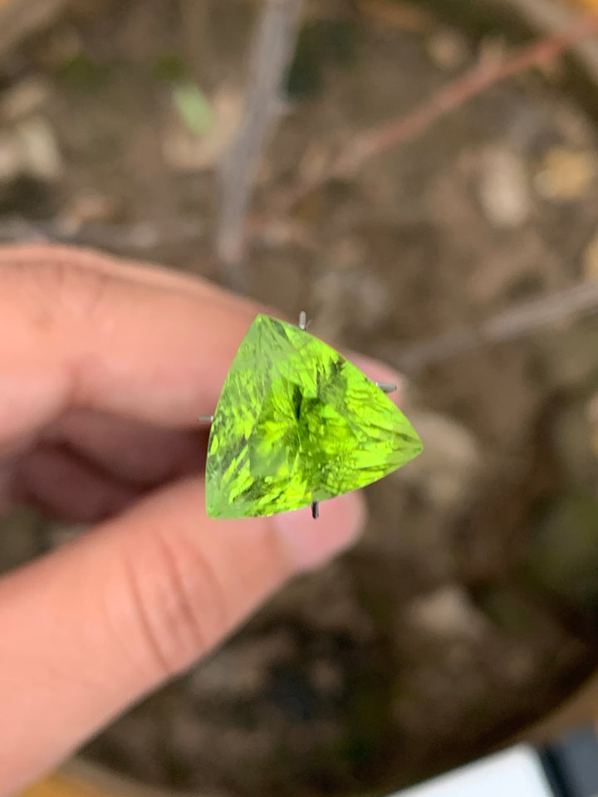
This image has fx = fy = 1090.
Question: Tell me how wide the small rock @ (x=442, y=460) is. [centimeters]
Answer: approx. 2.4 centimeters

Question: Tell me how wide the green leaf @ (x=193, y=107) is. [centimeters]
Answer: approx. 0.8 centimeters

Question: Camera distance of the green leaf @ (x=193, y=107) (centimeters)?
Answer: approx. 27.8 centimeters

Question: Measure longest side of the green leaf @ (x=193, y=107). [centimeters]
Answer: approx. 1.4 centimeters

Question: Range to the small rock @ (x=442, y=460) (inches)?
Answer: approx. 10.2 inches

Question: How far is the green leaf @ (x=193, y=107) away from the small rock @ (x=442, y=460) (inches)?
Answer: approx. 4.3 inches

